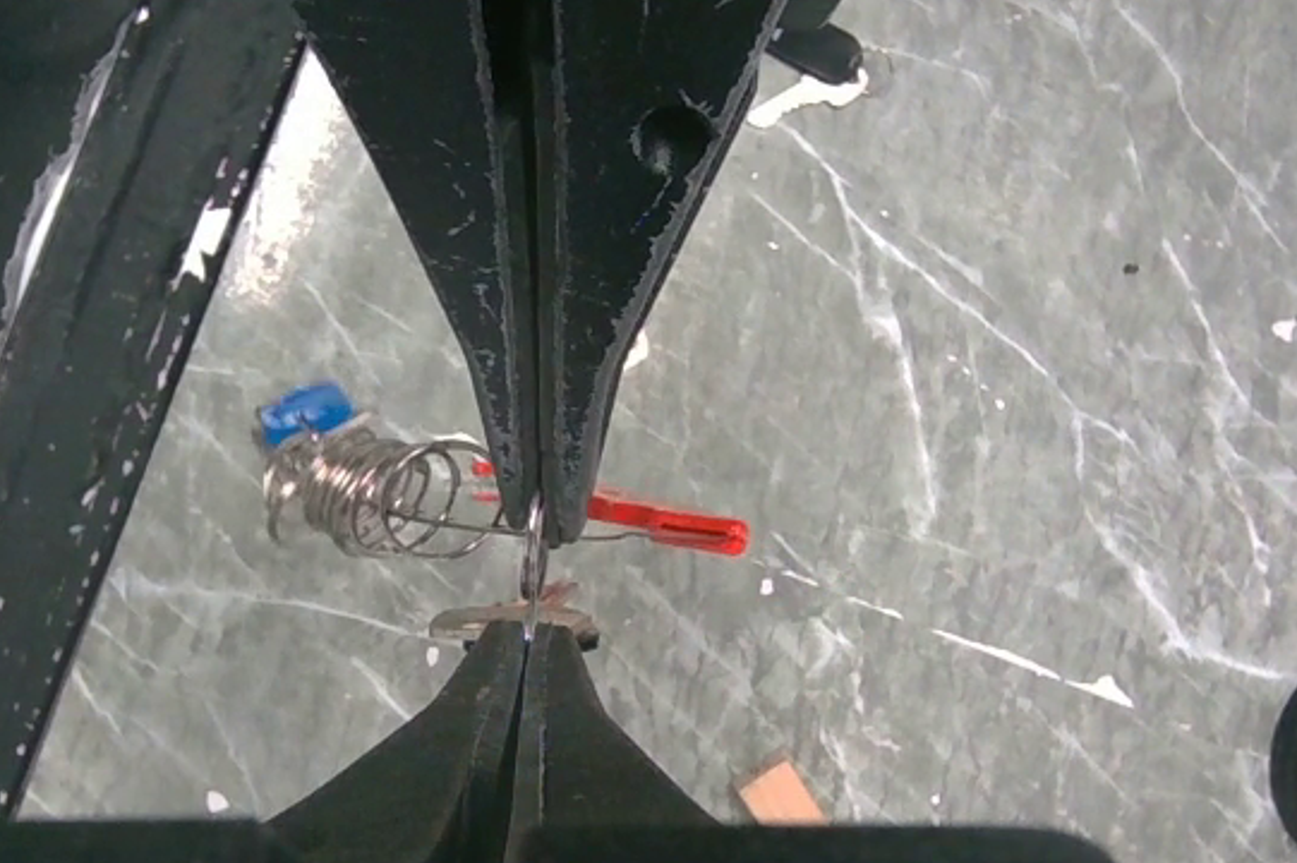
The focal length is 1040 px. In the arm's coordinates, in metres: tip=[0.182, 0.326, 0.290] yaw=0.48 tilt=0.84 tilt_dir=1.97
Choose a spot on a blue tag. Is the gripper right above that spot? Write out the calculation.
Blue tag: at (308, 406)
Going straight down, the gripper lands at: (493, 536)
Gap right in the picture: about -0.074 m
Gap up in the picture: about 0.053 m
Picture right, in the arm's axes = (cos(yaw), sin(yaw)) = (cos(0.48), sin(0.48)) = (0.887, 0.462)
Picture up, in the arm's axes = (-sin(yaw), cos(yaw)) = (-0.462, 0.887)
Move = gap right * picture right + gap up * picture up = -0.074 * (0.887, 0.462) + 0.053 * (-0.462, 0.887) = (-0.090, 0.013) m
Target = tip + move = (0.182, 0.326) + (-0.090, 0.013) = (0.092, 0.339) m
Distance to move = sqrt((-0.090)^2 + 0.013^2) = 0.091 m
Lined up (within 0.02 m)? 0.091 >= 0.02, so no
